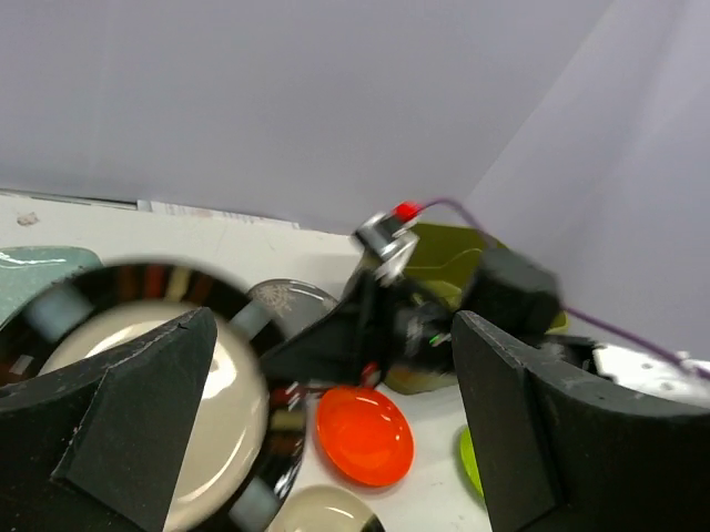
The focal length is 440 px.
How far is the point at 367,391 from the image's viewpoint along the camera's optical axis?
651 mm

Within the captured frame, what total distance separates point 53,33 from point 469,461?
0.817 meters

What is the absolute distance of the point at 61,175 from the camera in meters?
0.683

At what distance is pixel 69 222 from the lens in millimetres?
650

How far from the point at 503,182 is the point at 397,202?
251 millimetres

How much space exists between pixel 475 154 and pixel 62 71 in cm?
80.1

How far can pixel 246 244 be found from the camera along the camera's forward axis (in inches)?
31.50

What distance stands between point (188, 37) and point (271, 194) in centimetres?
32.8

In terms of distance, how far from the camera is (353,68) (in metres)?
0.737

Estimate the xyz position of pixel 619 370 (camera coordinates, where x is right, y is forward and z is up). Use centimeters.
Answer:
(22.0, 34.7, -8.1)

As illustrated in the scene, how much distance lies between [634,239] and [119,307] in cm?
83.9

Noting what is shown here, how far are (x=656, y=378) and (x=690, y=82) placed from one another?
0.653 metres

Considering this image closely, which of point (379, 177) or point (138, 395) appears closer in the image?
point (138, 395)

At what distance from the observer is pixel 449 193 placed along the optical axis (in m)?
1.072

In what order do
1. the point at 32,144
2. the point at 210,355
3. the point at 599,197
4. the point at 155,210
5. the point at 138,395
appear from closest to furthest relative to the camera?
the point at 138,395
the point at 210,355
the point at 32,144
the point at 155,210
the point at 599,197

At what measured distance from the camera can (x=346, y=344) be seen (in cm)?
35.3

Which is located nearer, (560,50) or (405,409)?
(405,409)

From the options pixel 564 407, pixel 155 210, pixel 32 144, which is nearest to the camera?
pixel 564 407

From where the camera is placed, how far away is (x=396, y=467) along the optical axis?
58.1 cm

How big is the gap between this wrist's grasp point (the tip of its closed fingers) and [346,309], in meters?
0.206

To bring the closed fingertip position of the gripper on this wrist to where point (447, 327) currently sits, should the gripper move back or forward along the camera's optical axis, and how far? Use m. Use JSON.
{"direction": "forward", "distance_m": 0.215}

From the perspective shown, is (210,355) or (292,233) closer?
(210,355)

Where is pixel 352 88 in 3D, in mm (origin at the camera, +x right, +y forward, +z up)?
(10, 765, 321)

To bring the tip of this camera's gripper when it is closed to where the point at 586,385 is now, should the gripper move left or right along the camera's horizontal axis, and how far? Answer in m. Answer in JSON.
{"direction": "right", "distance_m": 0.051}

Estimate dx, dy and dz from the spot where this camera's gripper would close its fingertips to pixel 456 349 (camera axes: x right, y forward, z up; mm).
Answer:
(42, -5, -10)

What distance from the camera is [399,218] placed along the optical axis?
1.279 feet

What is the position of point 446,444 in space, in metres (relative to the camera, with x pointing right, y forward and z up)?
(0.153, 0.665, -0.268)
